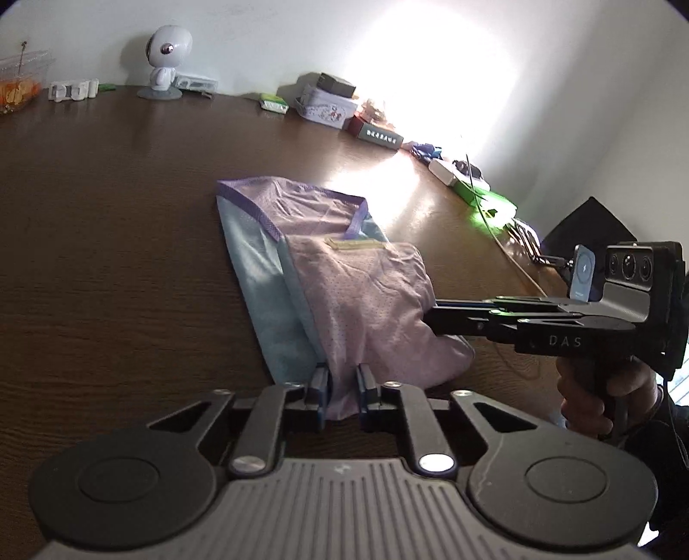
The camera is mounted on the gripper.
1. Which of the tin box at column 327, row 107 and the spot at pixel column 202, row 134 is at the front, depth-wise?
The spot at pixel column 202, row 134
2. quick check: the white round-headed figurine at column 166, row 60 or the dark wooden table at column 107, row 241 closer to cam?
The dark wooden table
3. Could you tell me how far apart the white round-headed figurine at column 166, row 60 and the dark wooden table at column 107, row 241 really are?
About 39.5 cm
